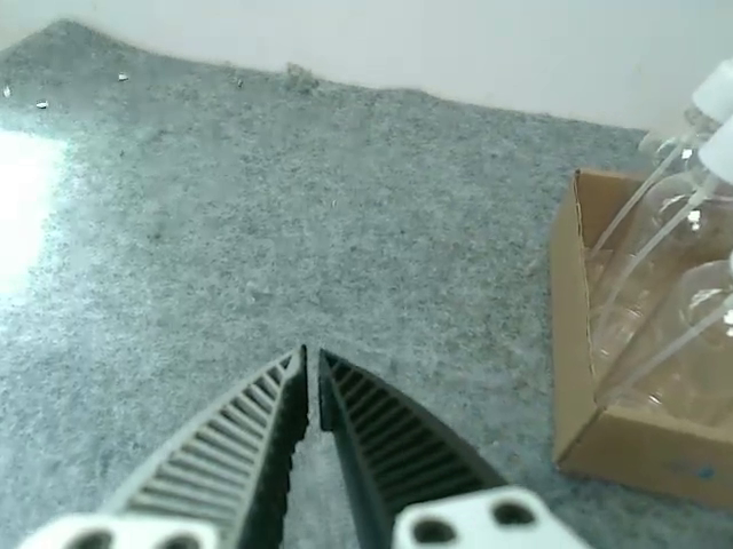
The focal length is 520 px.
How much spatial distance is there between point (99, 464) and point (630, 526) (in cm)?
26.8

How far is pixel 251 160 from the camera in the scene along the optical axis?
1.403 feet

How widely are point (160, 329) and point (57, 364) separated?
2.27 inches

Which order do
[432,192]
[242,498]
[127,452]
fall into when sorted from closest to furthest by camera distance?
[242,498] < [127,452] < [432,192]

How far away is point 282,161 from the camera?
42.9 cm

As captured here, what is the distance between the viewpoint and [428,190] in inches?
16.28

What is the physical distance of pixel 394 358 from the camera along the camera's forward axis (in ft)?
1.032

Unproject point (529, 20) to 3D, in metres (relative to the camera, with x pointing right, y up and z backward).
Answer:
(0.145, 0.228, -0.458)

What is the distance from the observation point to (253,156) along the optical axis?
1.415ft

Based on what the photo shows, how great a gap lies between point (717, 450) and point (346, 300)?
0.212 m

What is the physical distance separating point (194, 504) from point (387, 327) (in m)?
0.252

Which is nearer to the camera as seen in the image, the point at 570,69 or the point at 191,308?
the point at 191,308

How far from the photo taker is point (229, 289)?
342 millimetres

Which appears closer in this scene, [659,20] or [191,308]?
[191,308]

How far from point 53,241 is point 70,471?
176 millimetres

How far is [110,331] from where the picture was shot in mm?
316

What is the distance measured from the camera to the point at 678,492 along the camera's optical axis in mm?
263

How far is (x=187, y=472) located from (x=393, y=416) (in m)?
0.039

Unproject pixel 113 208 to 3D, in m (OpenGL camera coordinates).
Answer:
(-0.186, 0.052, -0.385)

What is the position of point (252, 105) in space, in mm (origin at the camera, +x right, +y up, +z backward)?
(-104, 160, -480)

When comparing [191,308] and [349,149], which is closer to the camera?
[191,308]

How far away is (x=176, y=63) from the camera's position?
1.726 feet

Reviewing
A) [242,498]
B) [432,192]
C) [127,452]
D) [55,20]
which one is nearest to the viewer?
[242,498]
